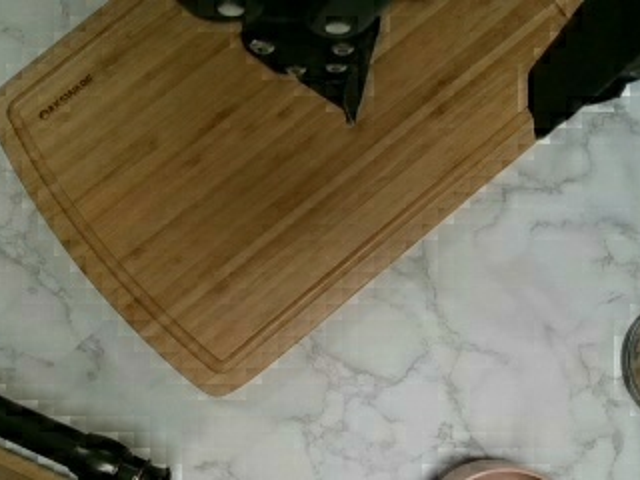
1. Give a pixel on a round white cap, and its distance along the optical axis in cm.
I'd need a view that shows the round white cap, and this one doesn't.
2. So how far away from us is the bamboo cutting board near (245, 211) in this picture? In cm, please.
approx. 46 centimetres
